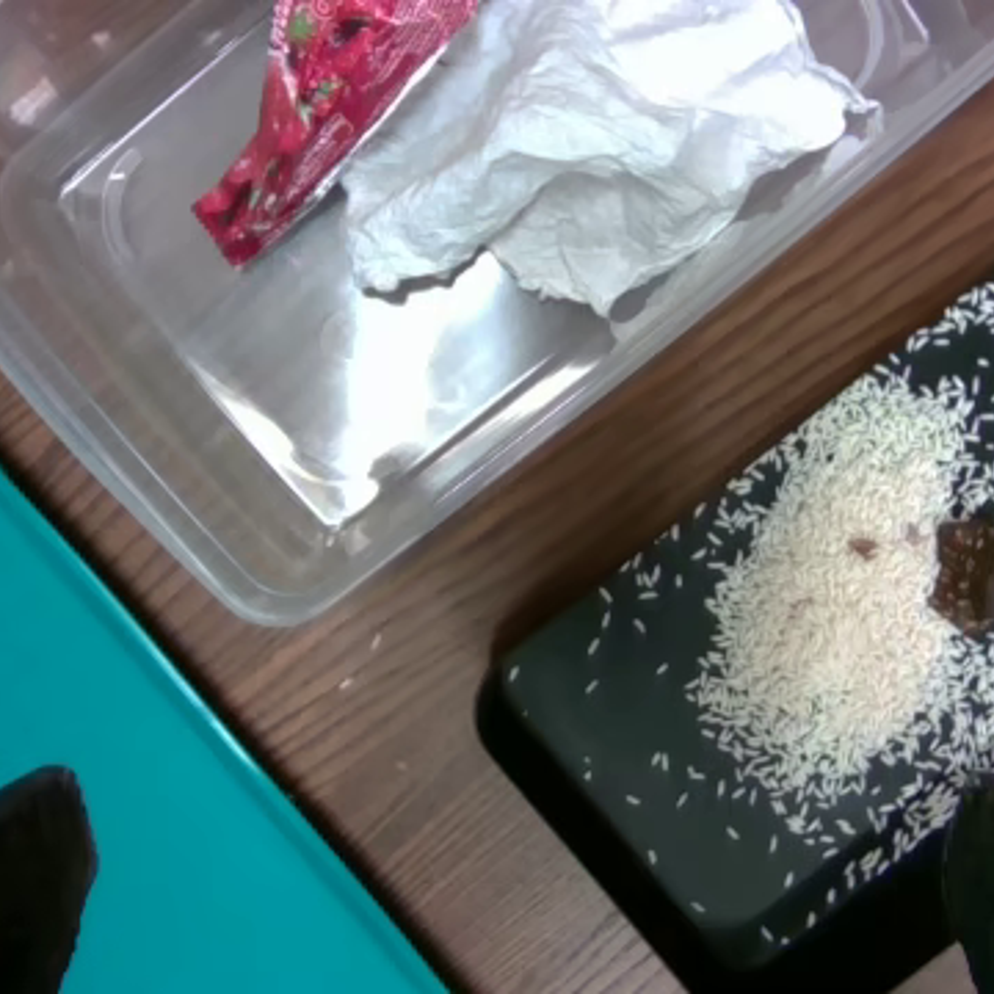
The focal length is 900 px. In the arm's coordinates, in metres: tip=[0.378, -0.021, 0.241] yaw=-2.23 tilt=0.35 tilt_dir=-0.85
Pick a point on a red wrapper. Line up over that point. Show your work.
Red wrapper: at (352, 45)
Where the gripper would land: (471, 528)
Offset right in the image: about -0.040 m
Offset up in the image: about 0.161 m
Image right, in the arm's axes = (cos(yaw), sin(yaw)) = (cos(-2.23), sin(-2.23)) = (-0.612, -0.790)
Image up, in the arm's axes = (-sin(yaw), cos(yaw)) = (0.790, -0.612)
Move = offset right * image right + offset up * image up = -0.040 * (-0.612, -0.790) + 0.161 * (0.790, -0.612) = (0.152, -0.067) m
Target = tip + move = (0.378, -0.021) + (0.152, -0.067) = (0.530, -0.088) m
Distance to move = sqrt(0.152^2 + (-0.067)^2) = 0.166 m
Already lined up (within 0.02 m)? 0.166 >= 0.02, so no
